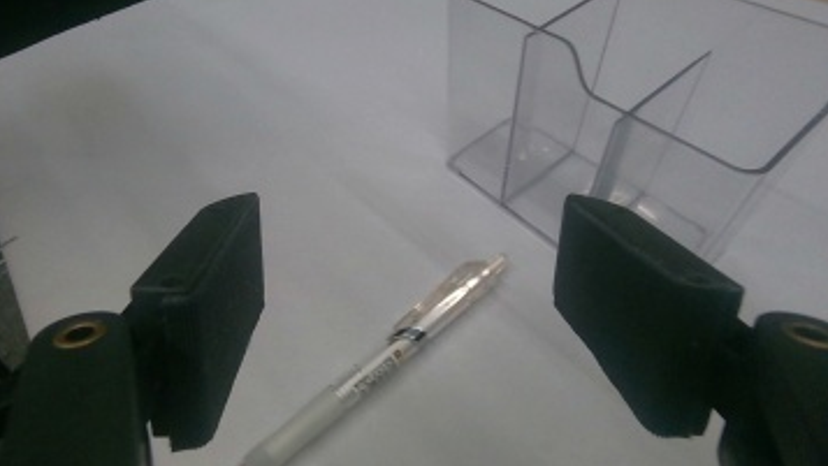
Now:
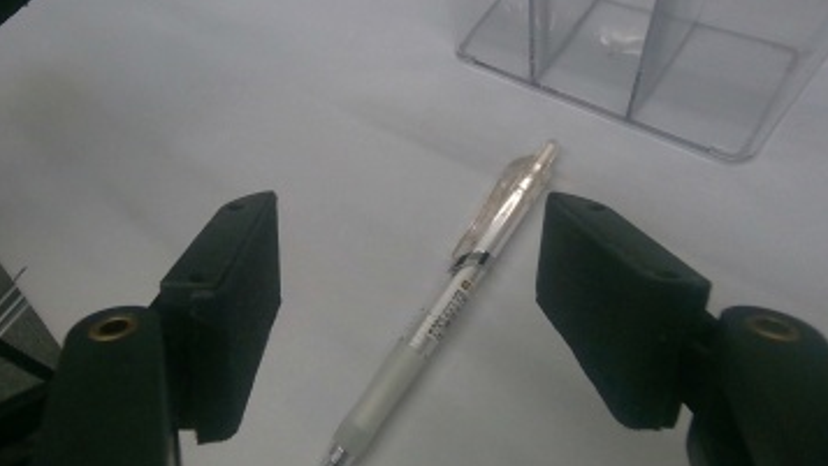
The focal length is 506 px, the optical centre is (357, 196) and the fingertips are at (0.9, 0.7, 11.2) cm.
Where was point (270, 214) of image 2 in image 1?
[250, 217]
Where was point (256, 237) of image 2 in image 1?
[234, 241]
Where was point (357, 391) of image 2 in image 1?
[278, 424]
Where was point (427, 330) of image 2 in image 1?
[354, 384]
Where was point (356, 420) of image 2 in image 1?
[268, 448]
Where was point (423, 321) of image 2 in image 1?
[353, 375]
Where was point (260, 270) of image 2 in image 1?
[240, 274]
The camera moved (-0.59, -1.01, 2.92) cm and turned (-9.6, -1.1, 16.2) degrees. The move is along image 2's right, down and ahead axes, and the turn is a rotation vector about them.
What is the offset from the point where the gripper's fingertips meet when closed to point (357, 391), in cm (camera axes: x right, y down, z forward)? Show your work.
In image 1: (278, 424)
Lens distortion: small
Without the rotation = (278, 424) rotated by (9.6, 1.1, -16.2) degrees = (343, 340)
Parallax in y = 340 - 391 = -51 px
Pixels from centre = 340 - 196 = 144 px
Depth = (focal length * move down - pixels from centre * move ahead) / parallax = (506 * (-1.01) - 144 * 2.92) / (-51) = (-511.06 - 420.48) / (-51) = -931.54 / (-51) = 18.3 cm
Right of the camera = (x - centre x) * depth / focal length = (357 - 357) * 18.3 / 506 = 0.0 cm
Down from the camera = (y - centre y) * depth / focal length = (391 - 196) * 18.3 / 506 = 7.1 cm
Offset = (right, down, depth) - fingertips = (0.0, 7.1, 18.3) - (0.9, 0.7, 11.2) = (-0.9, 6.4, 7.1) cm
Between the fingers? no
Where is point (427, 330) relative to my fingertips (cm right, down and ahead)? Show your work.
In image 1: (354, 384)
Lens distortion: small
Without the rotation = (354, 384) rotated by (9.6, 1.1, -16.2) degrees = (402, 286)
Parallax in y = 286 - 330 = -44 px
Pixels from centre = 286 - 196 = 90 px
Depth = (focal length * move down - pixels from centre * move ahead) / parallax = (506 * (-1.01) - 90 * 2.92) / (-44) = (-511.06 - 262.8) / (-44) = -773.86 / (-44) = 17.6 cm
Right of the camera = (x - centre x) * depth / focal length = (427 - 357) * 17.6 / 506 = 2.4 cm
Down from the camera = (y - centre y) * depth / focal length = (330 - 196) * 17.6 / 506 = 4.7 cm
Offset = (right, down, depth) - fingertips = (2.4, 4.7, 17.6) - (0.9, 0.7, 11.2) = (1.5, 4.0, 6.4) cm
Between the fingers? no
